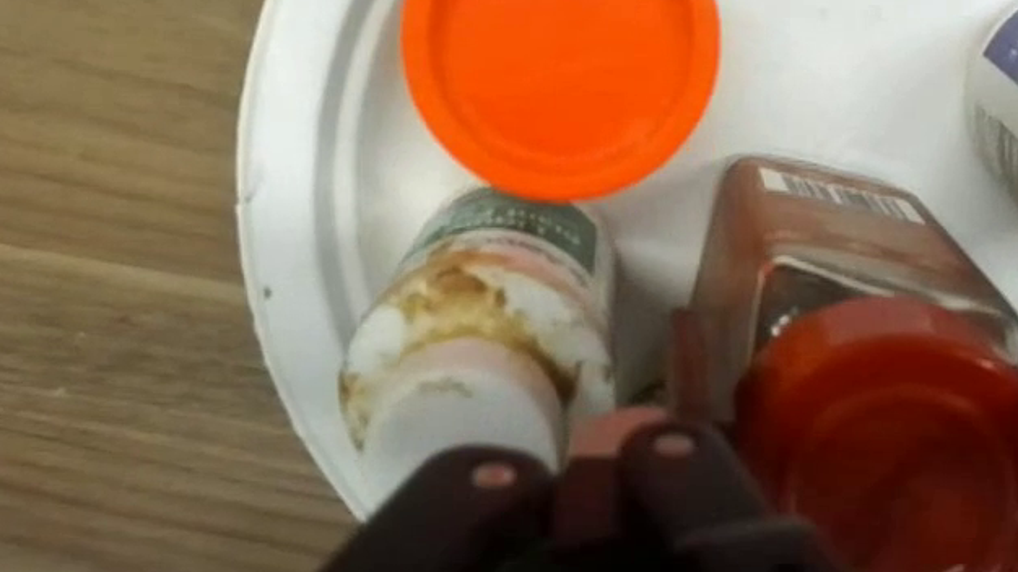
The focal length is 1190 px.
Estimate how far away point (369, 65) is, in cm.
23.4
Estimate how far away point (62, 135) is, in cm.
24.4
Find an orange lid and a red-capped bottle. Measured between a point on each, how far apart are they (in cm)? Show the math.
Orange lid: at (563, 41), depth ≈ 18.9 cm
Red-capped bottle: at (823, 231), depth ≈ 19.1 cm
Difference in the image plane ≈ 5.1 cm
Depth difference = 19.1 - 18.9 = 0.2 cm
Distance = sqrt(difference in the image plane^2 + depth difference^2) = sqrt(5.1^2 + 0.2^2) = 5.1 cm
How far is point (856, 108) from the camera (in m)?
0.248
